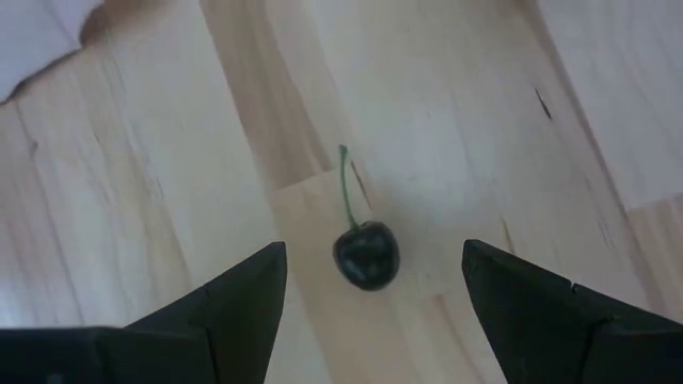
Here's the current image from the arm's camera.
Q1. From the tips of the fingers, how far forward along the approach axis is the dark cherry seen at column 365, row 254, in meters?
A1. 0.016

